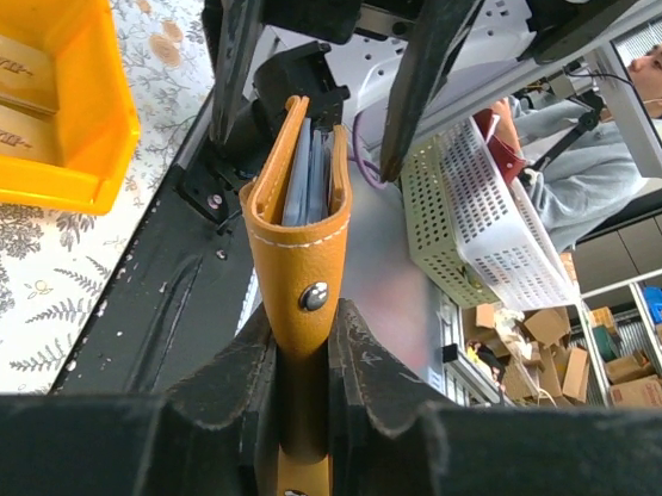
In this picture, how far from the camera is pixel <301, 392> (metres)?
0.115 m

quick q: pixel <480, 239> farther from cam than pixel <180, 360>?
yes

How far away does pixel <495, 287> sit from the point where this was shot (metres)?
0.862 m

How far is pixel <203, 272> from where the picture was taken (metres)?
0.460 m

